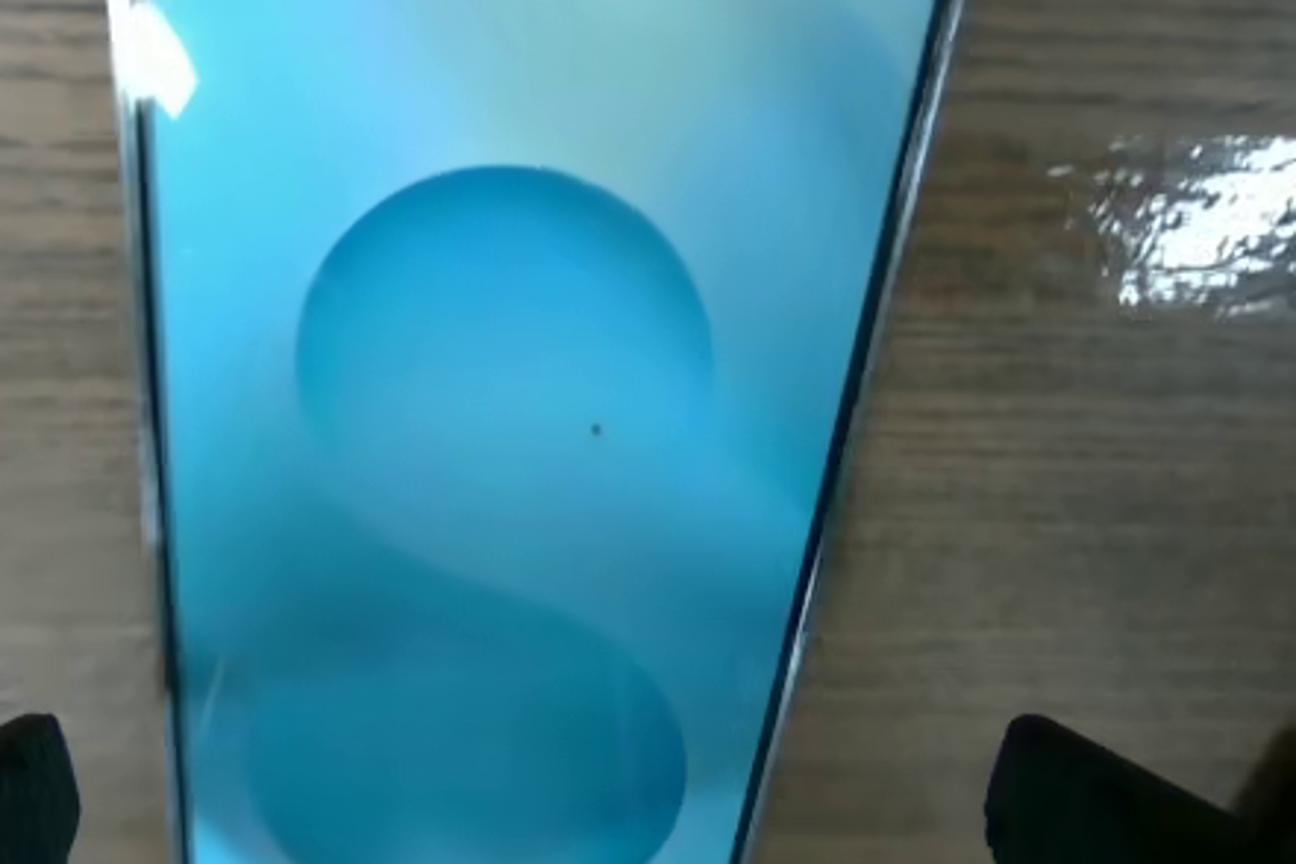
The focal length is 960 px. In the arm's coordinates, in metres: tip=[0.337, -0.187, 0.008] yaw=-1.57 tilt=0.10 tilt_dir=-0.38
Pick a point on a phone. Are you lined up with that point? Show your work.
Phone: at (524, 124)
Going straight down, the gripper lands at: (529, 687)
Offset right in the image ≈ -0.001 m
Offset up in the image ≈ 0.061 m
Image right, in the arm's axes = (cos(yaw), sin(yaw)) = (cos(-1.57), sin(-1.57)) = (0.001, -1.000)
Image up, in the arm's axes = (-sin(yaw), cos(yaw)) = (1.000, 0.001)
Move = offset right · image right + offset up · image up = -0.001 · (0.001, -1.000) + 0.061 · (1.000, 0.001) = (0.061, 0.001) m
Target = tip + move = (0.337, -0.187) + (0.061, 0.001) = (0.398, -0.186) m
Distance to move = √(0.061² + 0.001²) = 0.061 m
Lined up (within 0.02 m)? 0.061 ≥ 0.02, so no
